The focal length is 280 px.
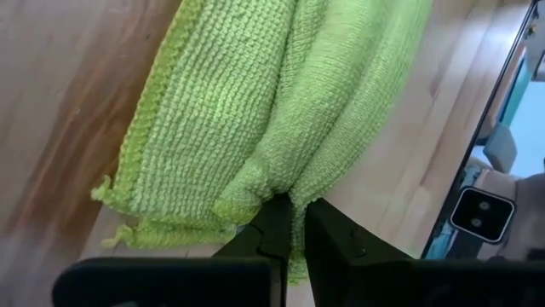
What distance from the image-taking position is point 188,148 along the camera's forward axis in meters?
0.093

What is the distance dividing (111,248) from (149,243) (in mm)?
12

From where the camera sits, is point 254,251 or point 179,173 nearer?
point 254,251

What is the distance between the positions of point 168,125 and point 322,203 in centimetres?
5.6

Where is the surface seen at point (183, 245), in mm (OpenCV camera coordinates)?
(-33, 33, 100)

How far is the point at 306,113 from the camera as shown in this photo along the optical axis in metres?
0.094

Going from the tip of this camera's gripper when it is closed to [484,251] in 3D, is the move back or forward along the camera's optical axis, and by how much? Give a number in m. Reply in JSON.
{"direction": "forward", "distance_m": 0.213}

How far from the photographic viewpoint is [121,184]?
8.4 cm

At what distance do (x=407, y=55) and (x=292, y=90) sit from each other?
0.146ft

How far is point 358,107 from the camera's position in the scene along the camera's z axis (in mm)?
98

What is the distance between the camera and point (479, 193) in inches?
12.91

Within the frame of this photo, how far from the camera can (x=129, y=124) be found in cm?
8.4

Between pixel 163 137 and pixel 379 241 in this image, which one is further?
pixel 163 137

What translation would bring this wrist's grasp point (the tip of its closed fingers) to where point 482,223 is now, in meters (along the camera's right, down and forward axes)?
(0.235, 0.060, 0.212)

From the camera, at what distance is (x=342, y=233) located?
70 mm

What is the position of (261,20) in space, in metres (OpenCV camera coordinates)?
(-0.004, -0.046, 0.094)

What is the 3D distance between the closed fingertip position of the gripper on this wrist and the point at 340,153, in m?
0.027

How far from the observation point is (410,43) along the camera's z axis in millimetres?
101

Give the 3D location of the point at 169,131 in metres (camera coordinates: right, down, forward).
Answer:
(-0.034, -0.008, 0.088)

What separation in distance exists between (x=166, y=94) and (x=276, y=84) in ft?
0.129

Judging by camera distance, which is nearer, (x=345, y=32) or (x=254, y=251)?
(x=254, y=251)

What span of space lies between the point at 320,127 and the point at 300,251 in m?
0.043

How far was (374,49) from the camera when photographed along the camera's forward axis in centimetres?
9.8

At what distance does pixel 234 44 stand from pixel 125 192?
0.059m

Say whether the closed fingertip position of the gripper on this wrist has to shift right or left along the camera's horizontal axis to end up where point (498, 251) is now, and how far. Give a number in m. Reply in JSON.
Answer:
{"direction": "right", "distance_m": 0.251}
